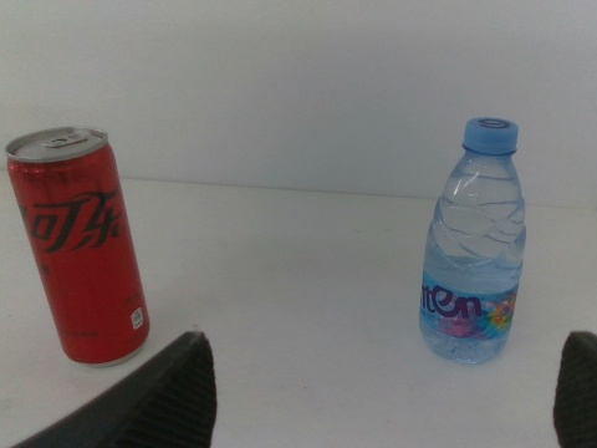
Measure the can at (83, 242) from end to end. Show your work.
True size ≈ 15.3 cm
Edges: (50, 128), (118, 360)
Apparent size = √((118 - 50)² + (360 - 128)²) = 242 px
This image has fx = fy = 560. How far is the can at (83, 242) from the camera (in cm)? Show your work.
Distance from the camera = focal length · true size / apparent size = 560 · 15.3 / 242 = 35.4 cm
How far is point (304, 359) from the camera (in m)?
0.388
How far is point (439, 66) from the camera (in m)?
0.584
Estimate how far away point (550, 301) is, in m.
0.464
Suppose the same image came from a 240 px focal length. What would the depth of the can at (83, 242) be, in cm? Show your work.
Distance from the camera = focal length · true size / apparent size = 240 · 15.3 / 242 = 15.2 cm
